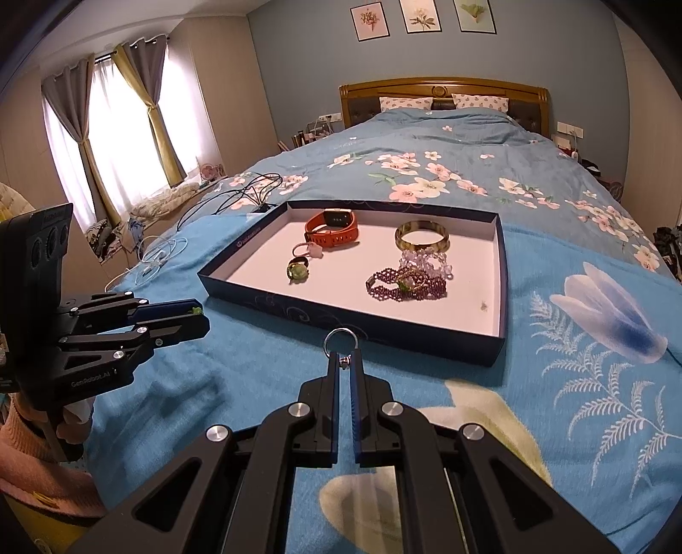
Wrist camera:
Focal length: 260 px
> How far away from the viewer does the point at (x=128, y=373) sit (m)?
About 0.104 meters.
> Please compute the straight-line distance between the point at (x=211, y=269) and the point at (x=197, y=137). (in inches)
They're about 104.0 inches apart.
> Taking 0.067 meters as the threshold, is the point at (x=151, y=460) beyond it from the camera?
Yes.
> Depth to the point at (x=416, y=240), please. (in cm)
Roughly 28.4 centimeters from the viewpoint.
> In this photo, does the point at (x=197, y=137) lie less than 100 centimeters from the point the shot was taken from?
No.
